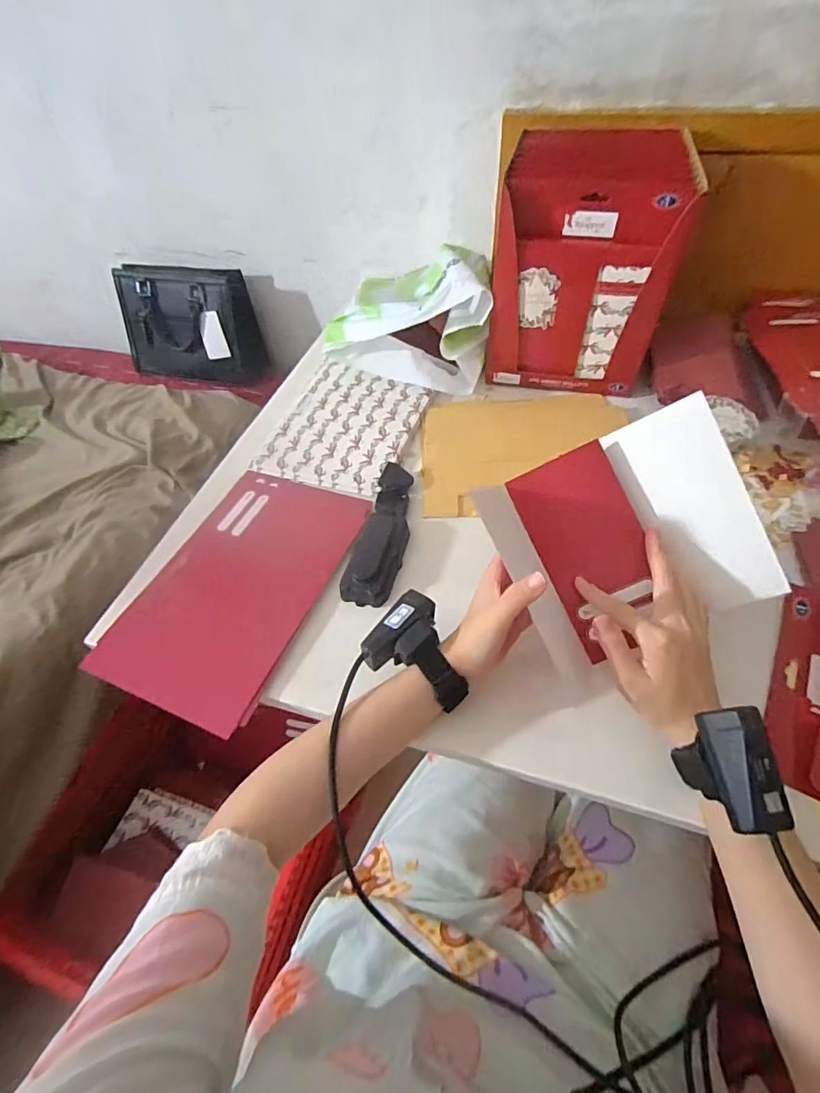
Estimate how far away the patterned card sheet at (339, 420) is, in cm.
66.1
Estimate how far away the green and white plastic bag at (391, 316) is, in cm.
72.1
